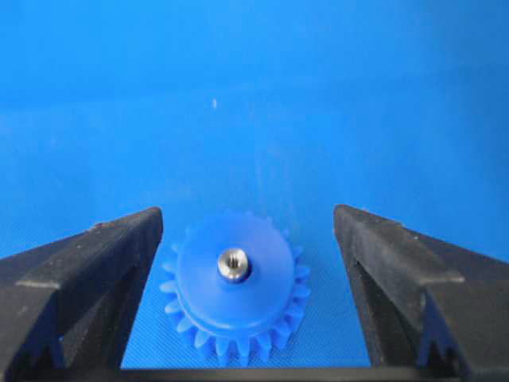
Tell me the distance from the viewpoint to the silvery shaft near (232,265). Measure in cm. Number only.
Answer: 20.4
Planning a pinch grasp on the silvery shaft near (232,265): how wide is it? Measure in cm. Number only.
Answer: 1.2
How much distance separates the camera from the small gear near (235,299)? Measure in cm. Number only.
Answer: 20.2
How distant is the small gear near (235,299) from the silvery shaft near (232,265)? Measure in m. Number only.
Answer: 0.013
